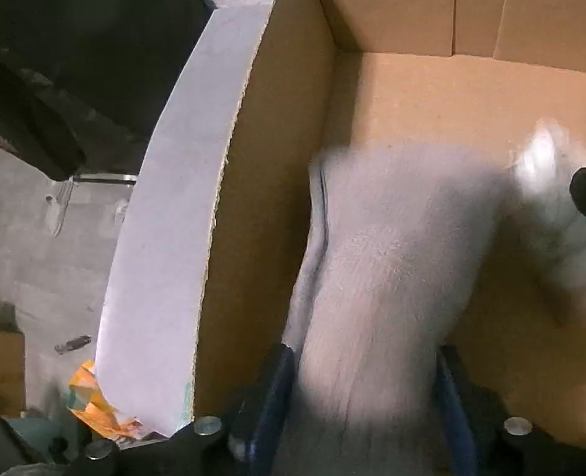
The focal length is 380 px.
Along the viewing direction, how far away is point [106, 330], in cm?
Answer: 28.6
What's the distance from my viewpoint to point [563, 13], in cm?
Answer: 16.7
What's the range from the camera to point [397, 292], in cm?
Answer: 11.3
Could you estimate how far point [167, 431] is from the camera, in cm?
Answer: 25.0
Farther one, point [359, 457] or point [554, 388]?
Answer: point [554, 388]
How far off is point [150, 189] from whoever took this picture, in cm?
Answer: 30.2
